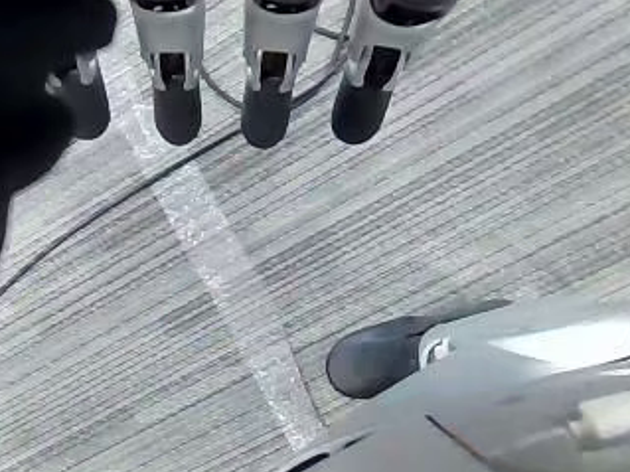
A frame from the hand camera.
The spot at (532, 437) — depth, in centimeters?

about 14.9 cm

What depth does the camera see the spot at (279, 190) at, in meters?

about 0.652 m

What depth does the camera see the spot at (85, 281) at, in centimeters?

about 64.9 cm

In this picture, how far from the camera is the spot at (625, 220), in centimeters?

about 63.5 cm

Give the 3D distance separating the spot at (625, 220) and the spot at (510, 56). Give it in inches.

about 7.5 in

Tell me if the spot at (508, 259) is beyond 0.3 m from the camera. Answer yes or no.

yes

